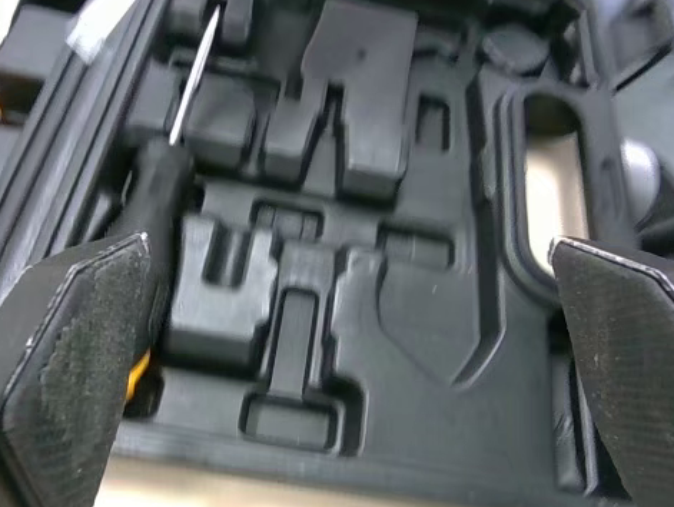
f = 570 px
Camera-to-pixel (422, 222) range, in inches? The distance between the lens and pixel (422, 222) is 8 in.
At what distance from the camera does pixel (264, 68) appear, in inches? Relative to the camera, pixel (264, 68) sits at a depth of 9 in.
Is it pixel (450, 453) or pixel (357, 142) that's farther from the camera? Seen from the camera, of pixel (450, 453) and pixel (357, 142) the further one is pixel (357, 142).
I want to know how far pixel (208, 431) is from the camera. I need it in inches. Pixel (208, 431) has a depth from the camera of 6 in.
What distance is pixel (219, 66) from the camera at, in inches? The camera's distance to pixel (219, 66) comes out to 9 in.
